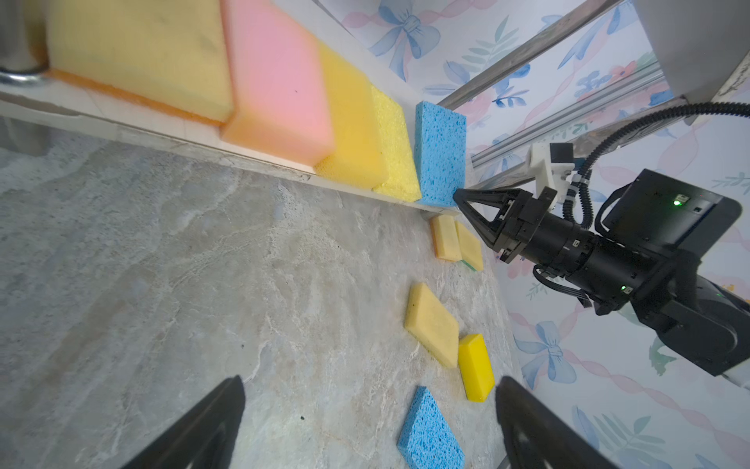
1. Scanning this photo from top to bottom, which do you reach first, the blue sponge at pixel (428, 445) or the pale yellow sponge at pixel (431, 323)?
A. the blue sponge
B. the pale yellow sponge
B
2. To measure how far the pale yellow sponge at pixel (431, 323) is from the gripper, holding the tape's zero end at the gripper, which way would the tape run as seen from the camera, right or left?
A. right
B. left
A
3. If the gripper moved left, as seen from its wrist camera, would that carry it toward the bright yellow sponge at pixel (477, 376)?
A. no
B. yes
A
4. Is the list [the orange-backed sponge at pixel (355, 165), the bright yellow sponge at pixel (477, 376)] already sorted by image x from largest to smallest, with x growing rightward?
A. yes
B. no
B
